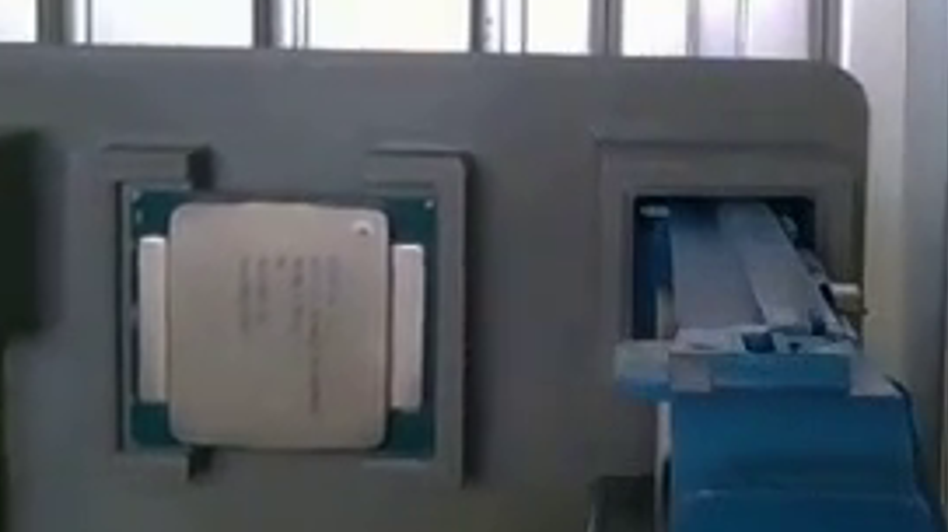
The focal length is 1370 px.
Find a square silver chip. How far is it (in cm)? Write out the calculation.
Position in the image: (278, 288)
Opposite edges: (278, 204), (278, 446)
Size in pixels = 446 - 204 = 242 px
True size ≈ 4.2 cm
Depth = focal length × true size / size in pixels = 1370 × 4.2 / 242 = 23.8 cm
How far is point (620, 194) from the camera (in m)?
0.227
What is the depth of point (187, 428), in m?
0.234
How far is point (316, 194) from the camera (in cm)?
23.9
